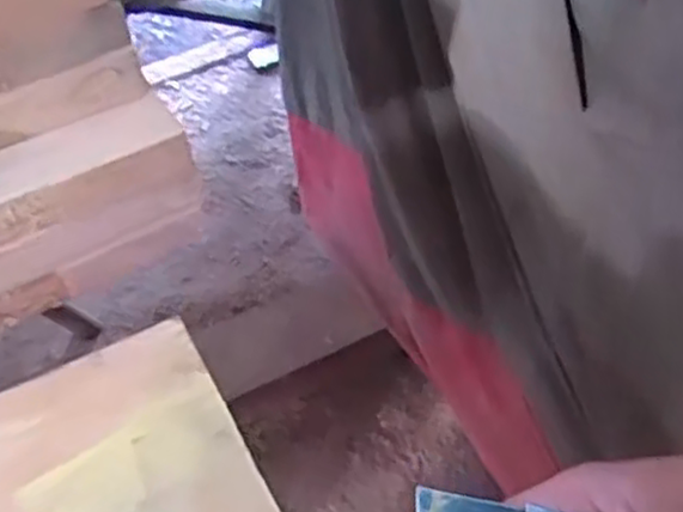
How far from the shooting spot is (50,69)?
65.9 centimetres

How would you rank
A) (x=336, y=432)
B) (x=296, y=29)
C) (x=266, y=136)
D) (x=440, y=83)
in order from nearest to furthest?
(x=440, y=83) < (x=296, y=29) < (x=336, y=432) < (x=266, y=136)

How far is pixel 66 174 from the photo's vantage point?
672 millimetres

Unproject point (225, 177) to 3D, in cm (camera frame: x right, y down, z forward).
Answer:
(-26.3, -17.7, 196.1)

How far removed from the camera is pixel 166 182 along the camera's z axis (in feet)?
2.345

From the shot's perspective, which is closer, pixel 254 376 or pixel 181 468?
pixel 181 468

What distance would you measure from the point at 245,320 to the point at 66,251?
3.215ft

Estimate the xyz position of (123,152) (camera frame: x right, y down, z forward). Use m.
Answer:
(-0.173, -0.082, 0.692)

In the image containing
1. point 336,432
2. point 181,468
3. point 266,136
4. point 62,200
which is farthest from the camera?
point 266,136

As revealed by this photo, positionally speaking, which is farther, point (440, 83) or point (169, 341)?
point (440, 83)

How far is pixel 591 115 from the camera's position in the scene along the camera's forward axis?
91.8 centimetres

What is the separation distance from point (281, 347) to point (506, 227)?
64.7 cm

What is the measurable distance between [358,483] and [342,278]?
42.9 centimetres

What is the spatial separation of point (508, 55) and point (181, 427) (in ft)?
1.945

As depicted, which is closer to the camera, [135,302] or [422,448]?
[422,448]

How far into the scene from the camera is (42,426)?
619 millimetres

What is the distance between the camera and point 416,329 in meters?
1.488

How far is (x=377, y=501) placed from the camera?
1478 millimetres

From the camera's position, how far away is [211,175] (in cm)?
195.0

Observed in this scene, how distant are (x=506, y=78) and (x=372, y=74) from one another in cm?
26.9

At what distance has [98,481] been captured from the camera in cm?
59.7

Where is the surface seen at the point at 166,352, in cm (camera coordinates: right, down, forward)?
(-13.5, 7.5, 66.4)

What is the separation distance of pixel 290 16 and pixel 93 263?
83.9 cm
